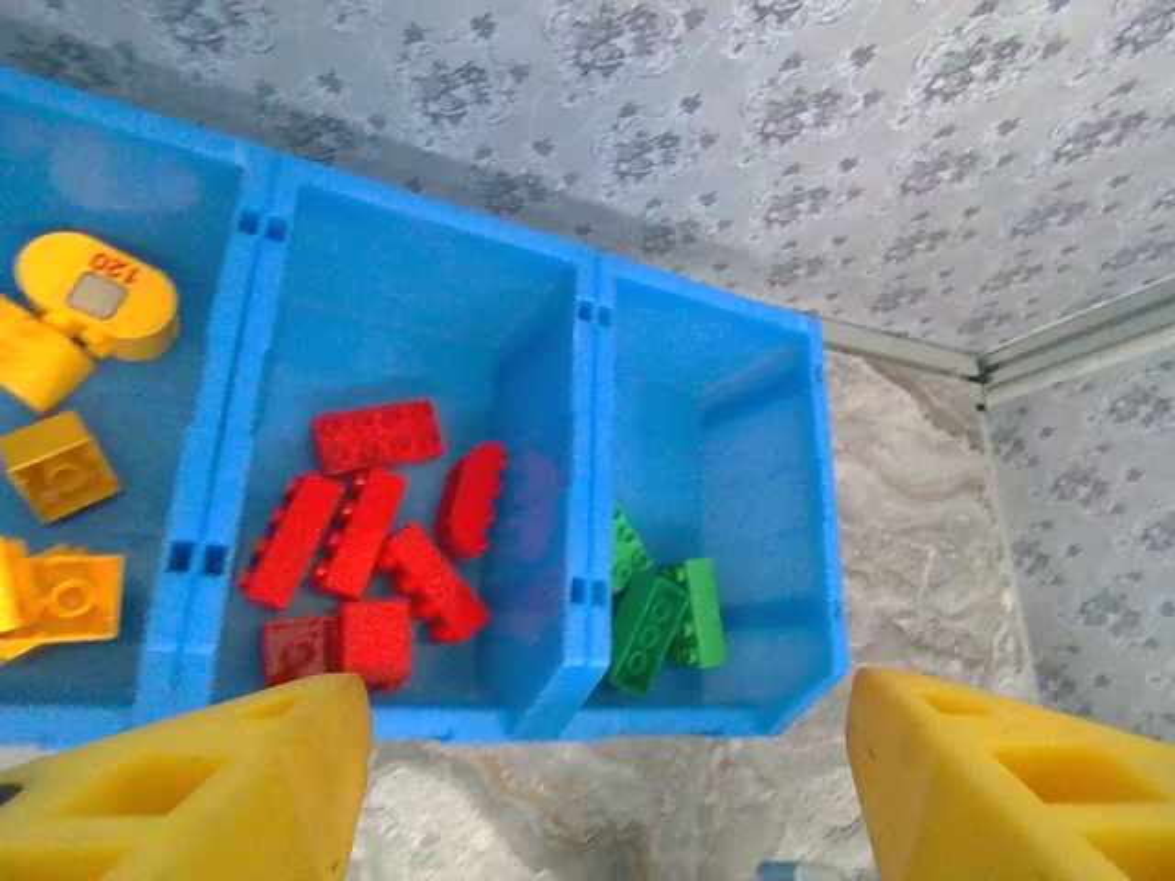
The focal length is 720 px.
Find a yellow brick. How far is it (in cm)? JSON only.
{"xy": [59, 468], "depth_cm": 30.6}
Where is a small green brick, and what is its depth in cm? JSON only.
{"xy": [630, 558], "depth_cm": 43.2}
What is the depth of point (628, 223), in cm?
48.5
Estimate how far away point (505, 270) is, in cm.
36.1
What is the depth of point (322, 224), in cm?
32.8
